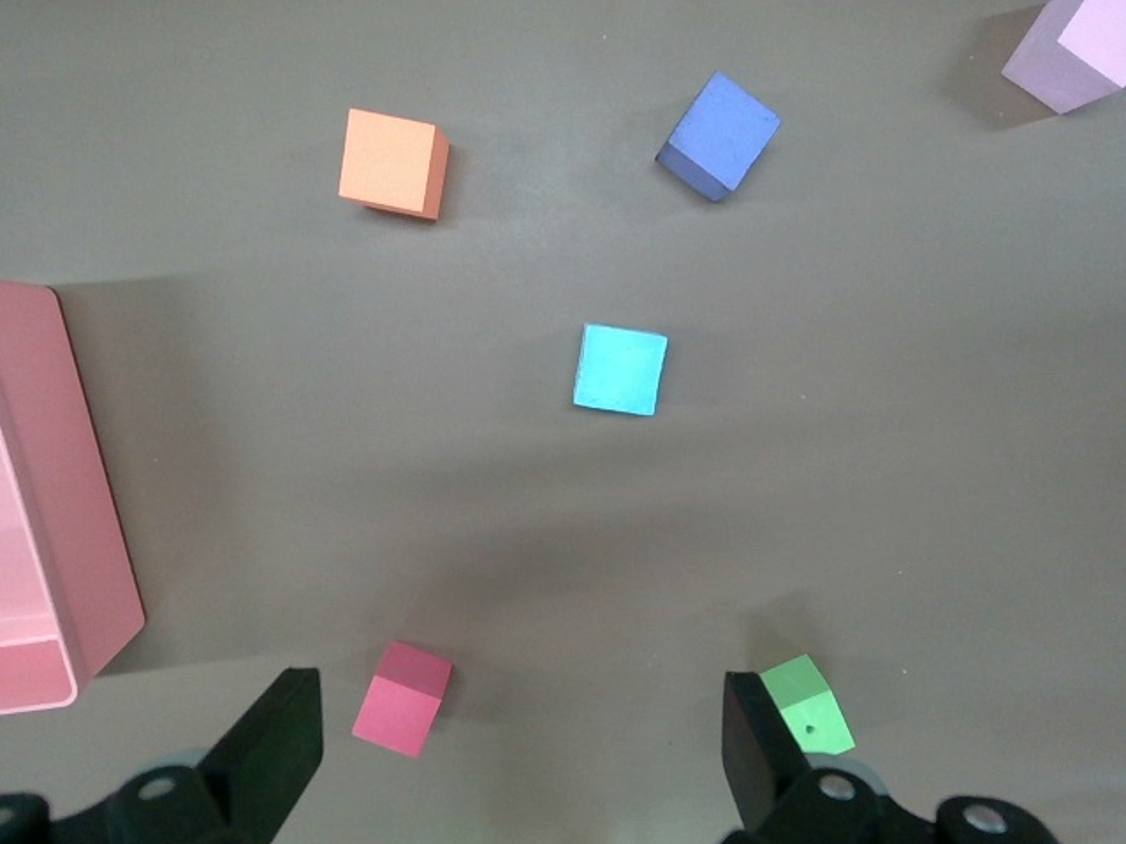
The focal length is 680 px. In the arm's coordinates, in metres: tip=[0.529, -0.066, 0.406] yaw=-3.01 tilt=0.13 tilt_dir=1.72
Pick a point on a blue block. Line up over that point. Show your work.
Blue block: at (725, 127)
Spot straight below the gripper: (555, 397)
Offset right in the image: about 0.123 m
Offset up in the image: about 0.198 m
Image right, in the arm's axes = (cos(yaw), sin(yaw)) = (cos(-3.01), sin(-3.01)) = (-0.991, -0.131)
Image up, in the arm's axes = (-sin(yaw), cos(yaw)) = (0.131, -0.991)
Move = offset right * image right + offset up * image up = 0.123 * (-0.991, -0.131) + 0.198 * (0.131, -0.991) = (-0.096, -0.212) m
Target = tip + move = (0.529, -0.066) + (-0.096, -0.212) = (0.433, -0.278) m
Distance to move = sqrt((-0.096)^2 + (-0.212)^2) = 0.233 m
Lined up before the move (within 0.02 m)? 0.233 >= 0.02, so no
